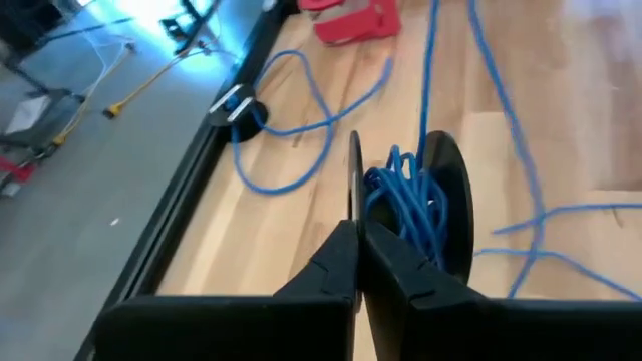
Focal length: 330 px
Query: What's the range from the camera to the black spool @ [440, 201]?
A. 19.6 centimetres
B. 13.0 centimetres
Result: B
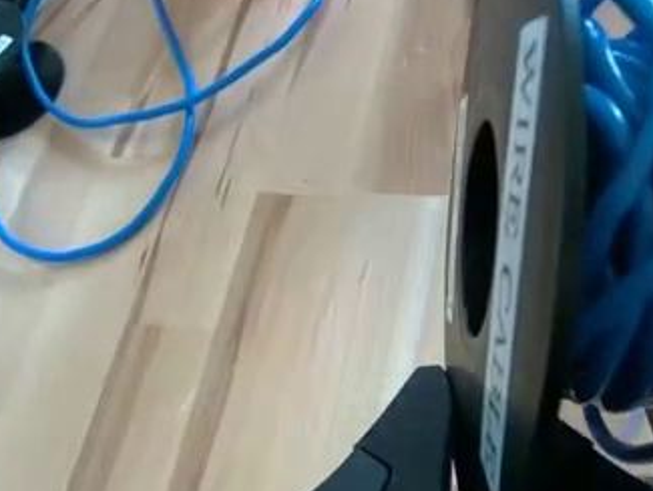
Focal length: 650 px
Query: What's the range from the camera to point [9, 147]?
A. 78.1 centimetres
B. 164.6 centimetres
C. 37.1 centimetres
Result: C
